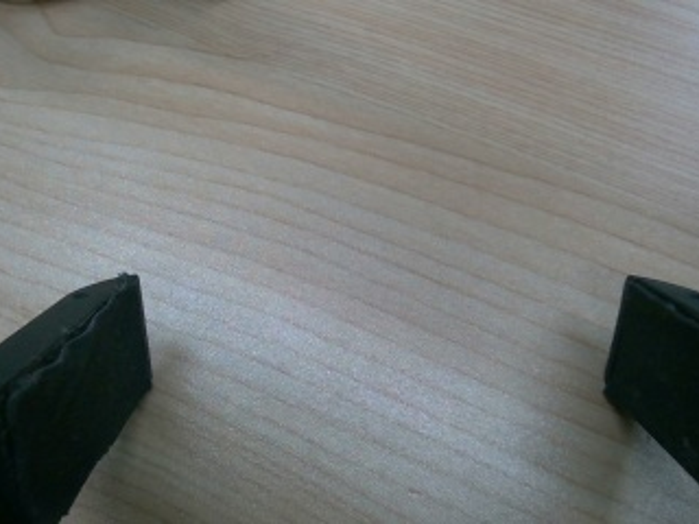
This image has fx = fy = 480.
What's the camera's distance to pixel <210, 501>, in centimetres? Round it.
8 centimetres
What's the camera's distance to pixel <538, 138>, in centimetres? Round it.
12 centimetres
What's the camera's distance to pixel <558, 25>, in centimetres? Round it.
15 centimetres
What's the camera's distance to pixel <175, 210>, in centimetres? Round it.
11 centimetres
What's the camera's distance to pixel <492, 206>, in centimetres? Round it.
11 centimetres
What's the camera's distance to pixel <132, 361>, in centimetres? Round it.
8 centimetres
